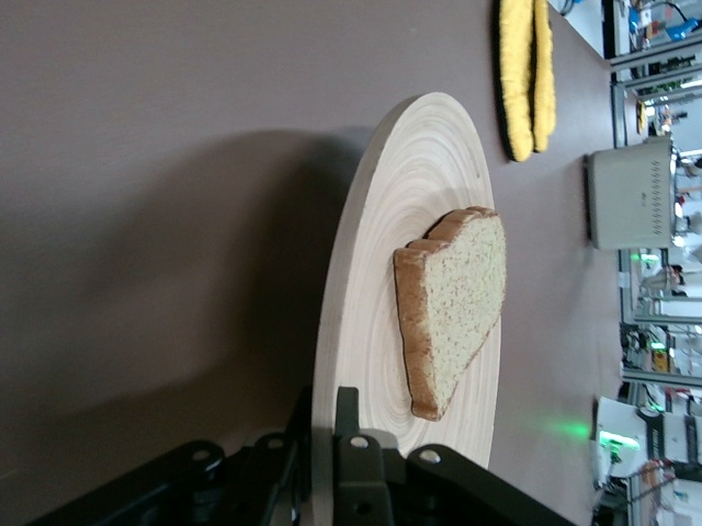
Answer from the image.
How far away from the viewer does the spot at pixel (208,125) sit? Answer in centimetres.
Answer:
About 19.4 cm.
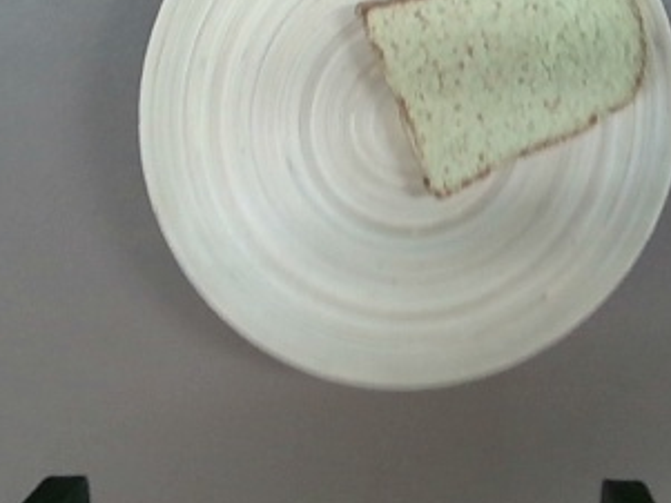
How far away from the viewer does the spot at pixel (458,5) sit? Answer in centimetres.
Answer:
About 45.7 cm.
